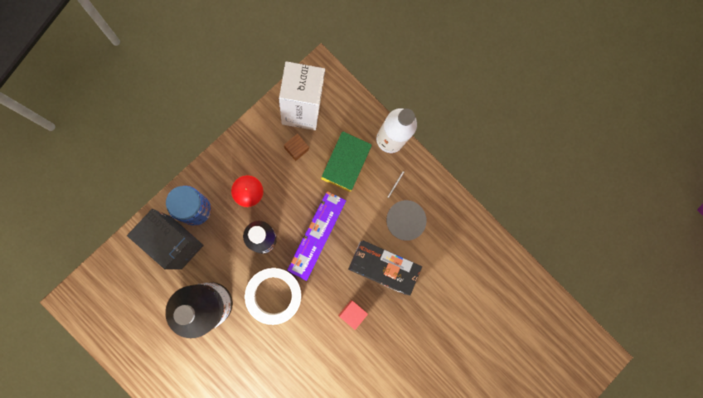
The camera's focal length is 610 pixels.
1. What's the spatial distance between the block @ 352,314 and the spot at 347,316?
0.01 metres
2. Estimate how far from the lens the box @ 385,268 is.
a) 0.48 metres
b) 1.22 metres
c) 1.94 metres
d) 0.77 metres
b
3. The spot at 405,139 is how far from the camera?
a) 0.34 metres
b) 0.52 metres
c) 0.79 metres
d) 1.20 metres
d
4. How far does the box @ 385,268 sit from the bottle @ 396,130?
a) 0.08 metres
b) 0.27 metres
c) 0.15 metres
b
5. I want to know how far the block @ 352,314 is from the camera.
a) 1.24 metres
b) 0.52 metres
c) 0.80 metres
d) 1.91 metres
a
